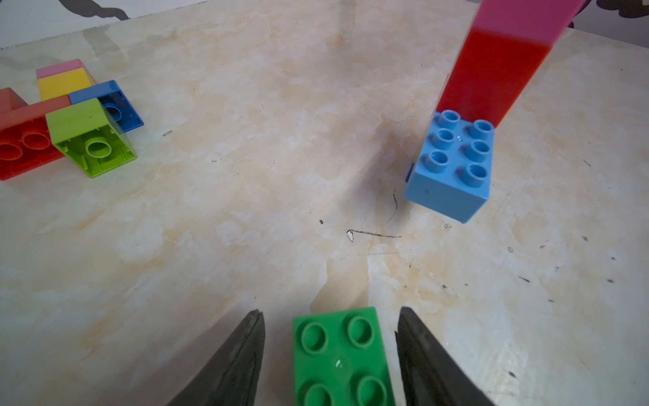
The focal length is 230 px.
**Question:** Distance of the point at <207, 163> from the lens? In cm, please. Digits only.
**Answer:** 17.9

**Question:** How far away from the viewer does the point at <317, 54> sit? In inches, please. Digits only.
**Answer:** 11.6

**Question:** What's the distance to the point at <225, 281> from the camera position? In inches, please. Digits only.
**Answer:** 5.0

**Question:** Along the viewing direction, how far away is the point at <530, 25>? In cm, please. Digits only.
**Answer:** 8.8

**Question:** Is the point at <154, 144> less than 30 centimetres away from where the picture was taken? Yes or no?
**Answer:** yes

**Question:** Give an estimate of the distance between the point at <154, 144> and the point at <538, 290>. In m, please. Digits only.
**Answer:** 0.287

